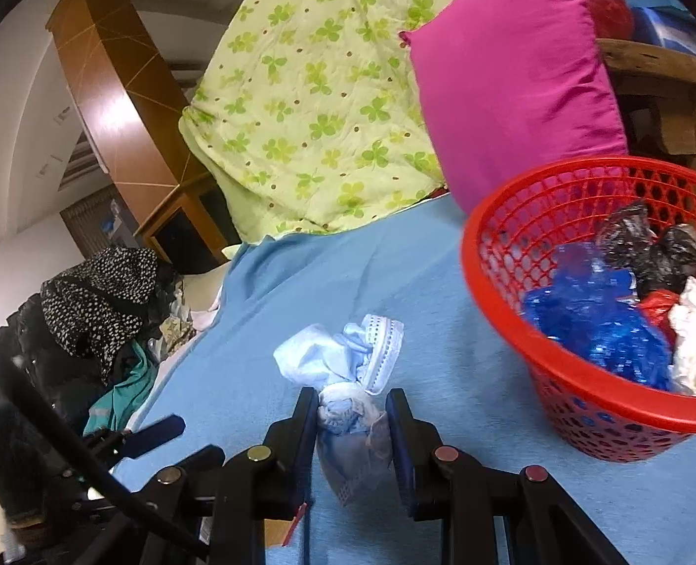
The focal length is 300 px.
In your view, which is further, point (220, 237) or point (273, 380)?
point (220, 237)

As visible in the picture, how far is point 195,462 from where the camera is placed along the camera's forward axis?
0.463ft

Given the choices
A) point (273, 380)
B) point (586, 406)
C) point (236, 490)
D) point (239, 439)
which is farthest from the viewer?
point (273, 380)

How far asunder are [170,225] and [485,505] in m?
1.408

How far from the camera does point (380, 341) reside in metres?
0.121

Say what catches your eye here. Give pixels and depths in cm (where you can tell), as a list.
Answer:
- crumpled light-blue face mask (344, 357): 11.9 cm
- red mesh basket (497, 283)
- blue blanket (294, 288): 64.7 cm

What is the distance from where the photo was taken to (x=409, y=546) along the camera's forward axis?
0.146 metres

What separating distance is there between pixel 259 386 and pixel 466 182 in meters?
0.416

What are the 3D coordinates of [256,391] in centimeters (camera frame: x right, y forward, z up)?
(-12.8, 38.9, -14.9)

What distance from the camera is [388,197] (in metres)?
0.896

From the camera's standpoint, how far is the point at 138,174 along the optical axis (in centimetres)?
105.3

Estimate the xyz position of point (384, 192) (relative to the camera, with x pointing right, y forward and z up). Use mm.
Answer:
(109, 901, 279)

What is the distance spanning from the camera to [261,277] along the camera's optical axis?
0.800 meters

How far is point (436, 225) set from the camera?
0.573 m

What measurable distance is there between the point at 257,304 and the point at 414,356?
1.500 ft

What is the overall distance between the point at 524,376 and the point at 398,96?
0.915 meters

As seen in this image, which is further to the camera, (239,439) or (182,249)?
(182,249)

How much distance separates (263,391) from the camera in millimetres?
381
